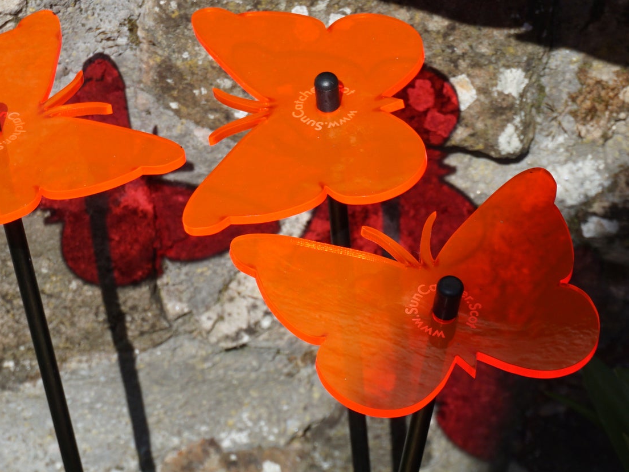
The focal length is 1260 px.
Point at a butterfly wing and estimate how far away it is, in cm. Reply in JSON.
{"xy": [43, 169], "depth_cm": 34.1}
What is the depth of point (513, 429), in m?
0.476
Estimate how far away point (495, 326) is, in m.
0.329
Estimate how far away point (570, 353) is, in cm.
31.9
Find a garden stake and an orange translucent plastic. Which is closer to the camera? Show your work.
Garden stake: pixel (355, 418), depth ≈ 39.8 cm
Orange translucent plastic: pixel (401, 300), depth ≈ 33.4 cm
Comparison: 33.4 < 39.8
Closer: orange translucent plastic
